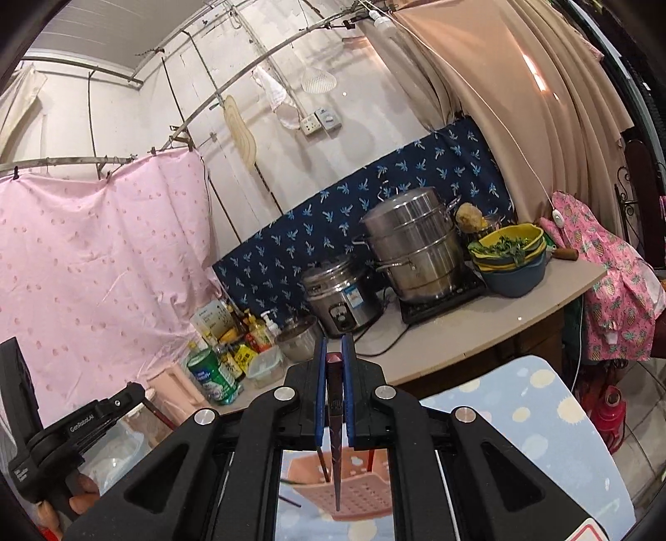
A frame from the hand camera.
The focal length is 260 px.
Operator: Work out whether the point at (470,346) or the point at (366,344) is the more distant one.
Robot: The point at (366,344).
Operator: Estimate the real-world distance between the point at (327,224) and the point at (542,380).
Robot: 96.9 centimetres.
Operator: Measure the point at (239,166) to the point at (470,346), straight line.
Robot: 129.2 centimetres.
